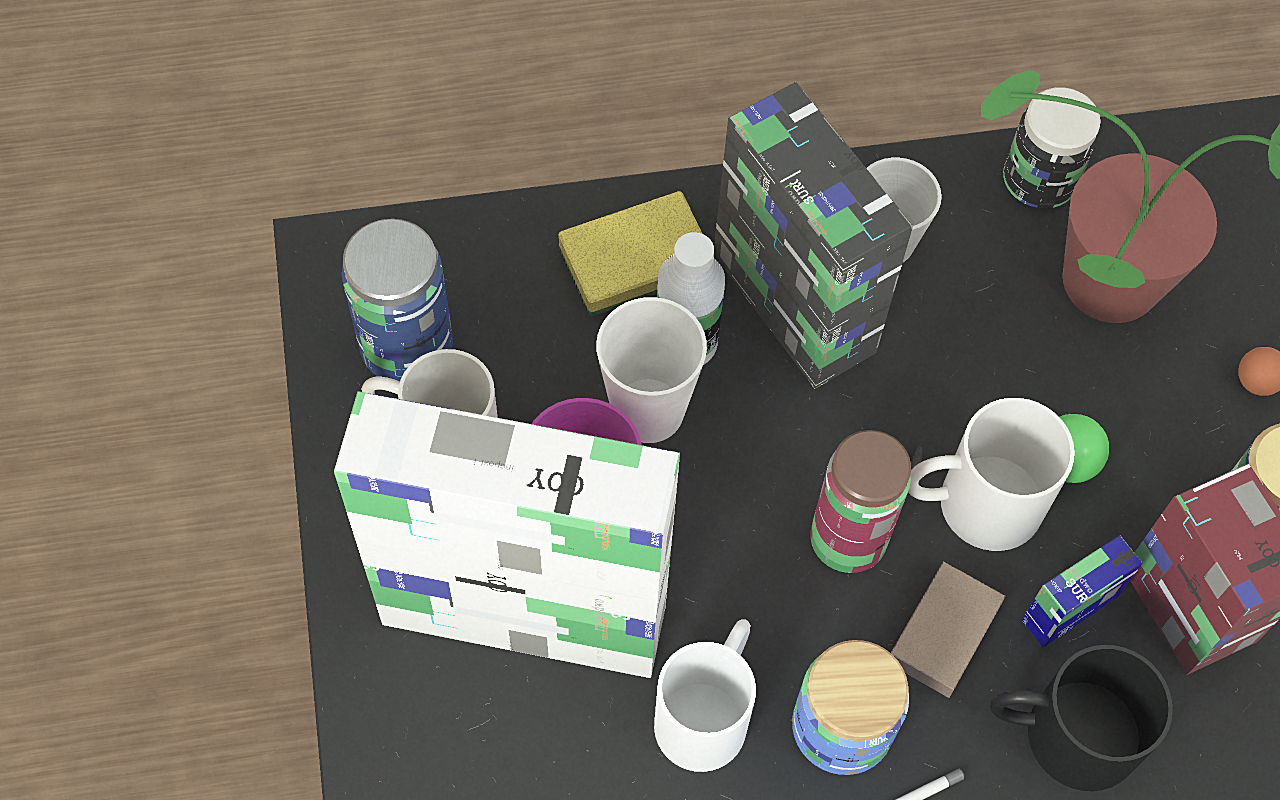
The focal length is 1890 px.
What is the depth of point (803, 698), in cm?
134.5
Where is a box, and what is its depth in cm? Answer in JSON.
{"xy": [510, 531], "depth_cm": 121.4}
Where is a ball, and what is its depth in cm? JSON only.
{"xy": [1261, 371], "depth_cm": 151.7}
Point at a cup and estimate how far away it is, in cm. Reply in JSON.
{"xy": [651, 362], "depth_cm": 151.7}
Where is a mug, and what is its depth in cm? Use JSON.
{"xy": [1097, 714], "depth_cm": 142.4}
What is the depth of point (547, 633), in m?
1.385
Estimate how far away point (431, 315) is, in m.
1.453
